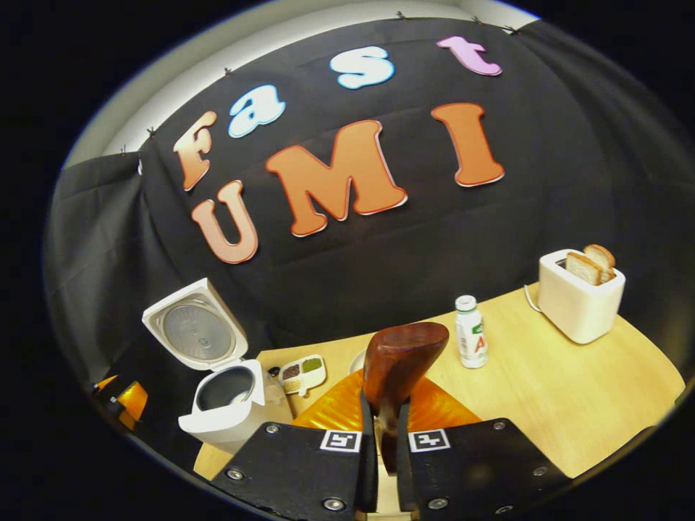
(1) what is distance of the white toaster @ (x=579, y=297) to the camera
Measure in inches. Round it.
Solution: 10 in
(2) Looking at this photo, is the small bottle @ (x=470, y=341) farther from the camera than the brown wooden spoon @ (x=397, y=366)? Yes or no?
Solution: Yes
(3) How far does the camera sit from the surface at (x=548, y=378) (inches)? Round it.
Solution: 10 in
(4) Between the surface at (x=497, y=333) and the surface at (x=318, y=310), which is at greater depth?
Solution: The surface at (x=318, y=310)
